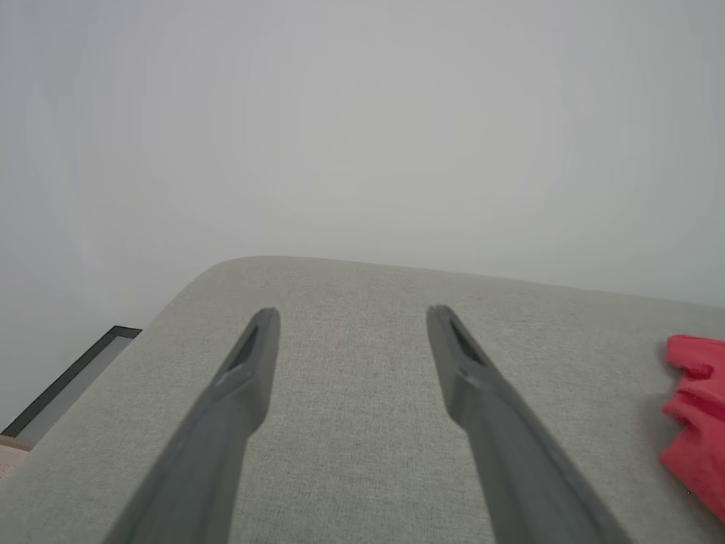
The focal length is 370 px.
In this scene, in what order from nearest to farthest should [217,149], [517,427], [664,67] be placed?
[517,427]
[664,67]
[217,149]

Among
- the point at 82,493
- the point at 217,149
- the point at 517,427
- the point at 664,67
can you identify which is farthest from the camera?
the point at 217,149

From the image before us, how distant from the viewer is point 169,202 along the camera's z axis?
26.43 inches

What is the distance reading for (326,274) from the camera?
458 mm

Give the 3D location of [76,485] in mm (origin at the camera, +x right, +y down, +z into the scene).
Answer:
(-188, 141, 235)

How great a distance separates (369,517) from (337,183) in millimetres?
480

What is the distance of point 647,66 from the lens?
47.3 cm

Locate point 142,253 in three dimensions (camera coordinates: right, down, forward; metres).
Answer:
(-0.455, -0.039, 0.747)

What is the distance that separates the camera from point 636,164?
1.770ft

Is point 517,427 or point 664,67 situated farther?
point 664,67

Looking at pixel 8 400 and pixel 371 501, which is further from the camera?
pixel 8 400

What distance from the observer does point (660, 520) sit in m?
0.23

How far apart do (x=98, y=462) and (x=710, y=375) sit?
1.579ft

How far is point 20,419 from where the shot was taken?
0.66 m

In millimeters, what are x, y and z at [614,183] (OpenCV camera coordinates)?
(384, -135, 558)

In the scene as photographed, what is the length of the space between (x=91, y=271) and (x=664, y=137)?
1081 mm

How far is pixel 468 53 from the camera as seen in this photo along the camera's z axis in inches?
19.10

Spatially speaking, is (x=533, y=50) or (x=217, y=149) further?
(x=217, y=149)

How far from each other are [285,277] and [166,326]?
140 millimetres

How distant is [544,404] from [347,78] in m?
0.47

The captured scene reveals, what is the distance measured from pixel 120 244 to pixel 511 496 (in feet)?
2.84

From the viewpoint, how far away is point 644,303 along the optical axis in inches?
16.30

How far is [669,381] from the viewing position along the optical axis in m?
0.32
